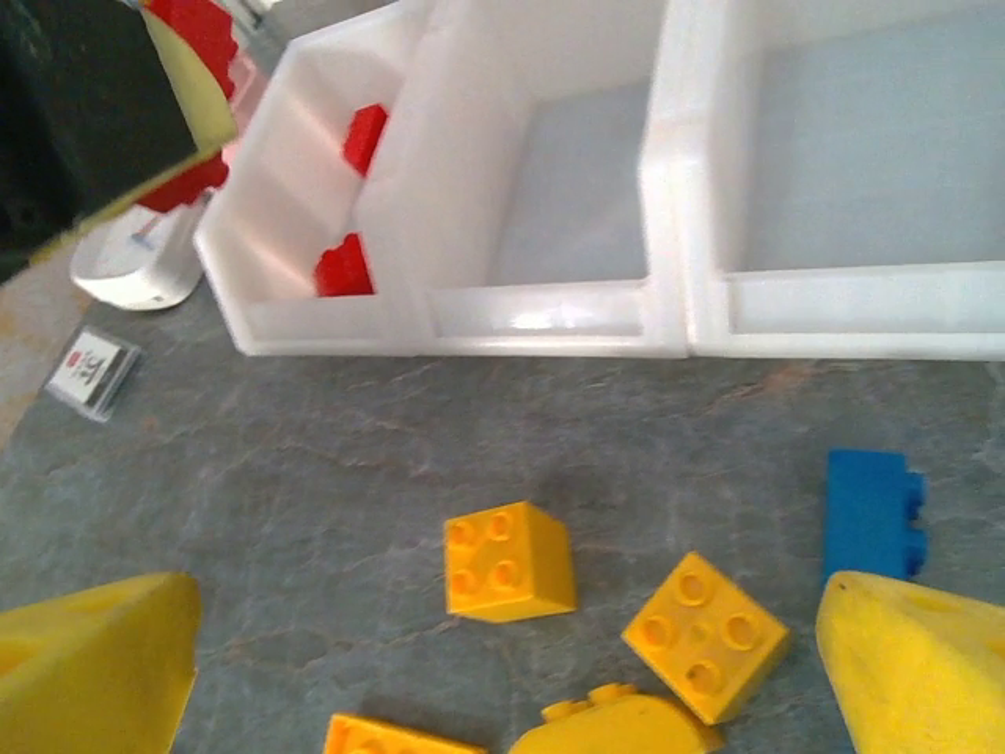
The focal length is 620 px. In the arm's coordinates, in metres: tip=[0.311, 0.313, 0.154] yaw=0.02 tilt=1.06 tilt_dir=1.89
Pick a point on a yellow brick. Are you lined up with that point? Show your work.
Yellow brick: at (702, 635)
Spot straight below the gripper: (673, 656)
Gap right in the image ≈ 0.008 m
Gap up in the image ≈ 0.005 m
Image right, in the arm's axes = (cos(yaw), sin(yaw)) = (cos(0.02), sin(0.02)) = (1.000, 0.020)
Image up, in the arm's axes = (-sin(yaw), cos(yaw)) = (-0.020, 1.000)
Move = gap right · image right + gap up · image up = 0.008 · (1.000, 0.020) + 0.005 · (-0.020, 1.000) = (0.008, 0.005) m
New position = tip + move = (0.311, 0.313) + (0.008, 0.005) = (0.319, 0.318) m
Distance to move = √(0.008² + 0.005²) = 0.009 m
Lined up (within 0.02 m)? 0.009 < 0.02, so yes
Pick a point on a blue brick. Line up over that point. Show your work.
Blue brick: at (873, 495)
Spot straight below the gripper: (673, 656)
Gap right in the image ≈ 0.059 m
Gap up in the image ≈ 0.038 m
Image right, in the arm's axes = (cos(yaw), sin(yaw)) = (cos(0.02), sin(0.02)) = (1.000, 0.020)
Image up, in the arm's axes = (-sin(yaw), cos(yaw)) = (-0.020, 1.000)
Move = gap right · image right + gap up · image up = 0.059 · (1.000, 0.020) + 0.038 · (-0.020, 1.000) = (0.058, 0.039) m
New position = tip + move = (0.311, 0.313) + (0.058, 0.039) = (0.369, 0.352) m
Distance to move = √(0.058² + 0.039²) = 0.070 m
Lined up before the move (within 0.02 m)? 0.070 ≥ 0.02, so no
